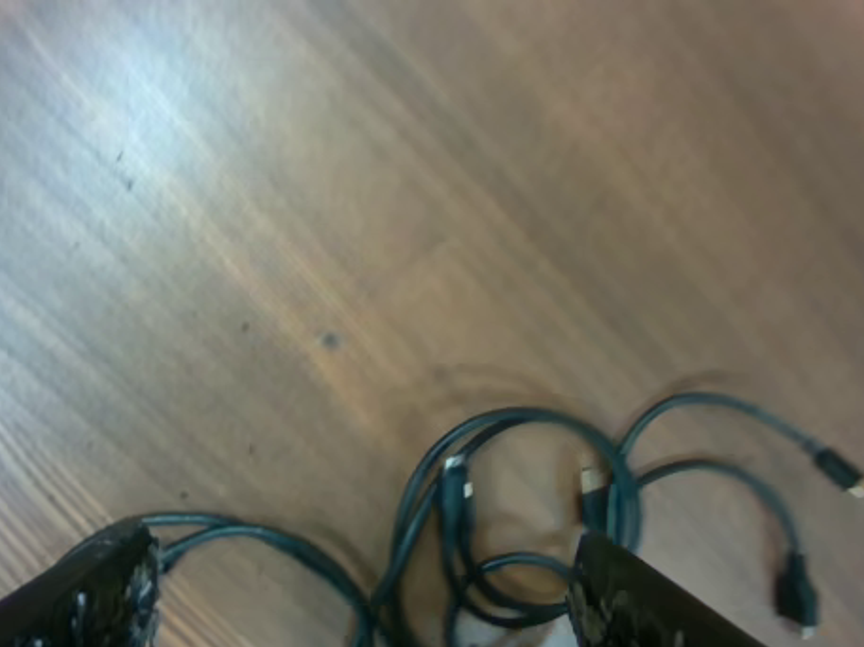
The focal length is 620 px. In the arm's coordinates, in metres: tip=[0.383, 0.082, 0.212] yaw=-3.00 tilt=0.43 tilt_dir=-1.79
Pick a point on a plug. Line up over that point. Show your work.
Plug: at (796, 606)
Going straight down, the gripper lands at: (299, 382)
Gap right in the picture ≈ 0.308 m
Gap up in the picture ≈ -0.144 m
Picture right, in the arm's axes = (cos(yaw), sin(yaw)) = (cos(-3.00), sin(-3.00)) = (-0.990, -0.141)
Picture up, in the arm's axes = (-sin(yaw), cos(yaw)) = (0.141, -0.990)
Move = gap right × picture right + gap up × picture up = 0.308 × (-0.990, -0.141) + (-0.144) × (0.141, -0.990) = (-0.325, 0.099) m
Target = tip + move = (0.383, 0.082) + (-0.325, 0.099) = (0.058, 0.181) m
Distance to move = √((-0.325)² + 0.099²) = 0.340 m
Lined up before the move (within 0.02 m)? 0.340 ≥ 0.02, so no
